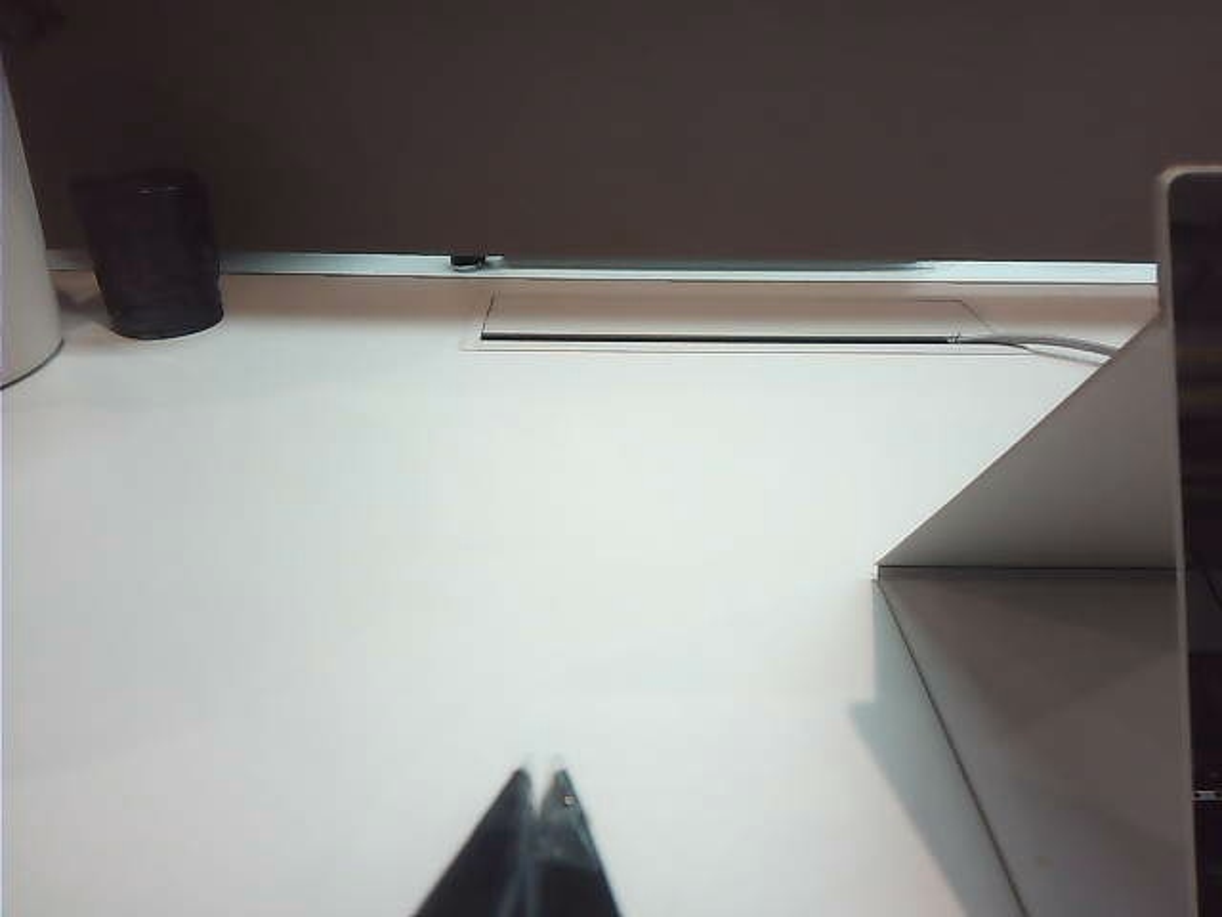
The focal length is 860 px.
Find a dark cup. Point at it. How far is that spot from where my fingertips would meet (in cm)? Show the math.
Where the fingertips would meet: pixel (549, 798), depth ≈ 21.8 cm
Dark cup: pixel (146, 220), depth ≈ 52.3 cm
Ahead = object depth − fingertip depth = 52.3 − 21.8 = 30.5 cm
Right of the fingertips ≈ -26.9 cm
Down from the fingertips ≈ -23.0 cm
Total distance = √(ahead² + right² + down²) = √(30.5² + (-26.9)² + (-23.0)²) = 46.7 cm
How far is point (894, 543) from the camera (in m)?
0.38
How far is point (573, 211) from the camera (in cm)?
67.3
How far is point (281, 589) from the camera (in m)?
0.34
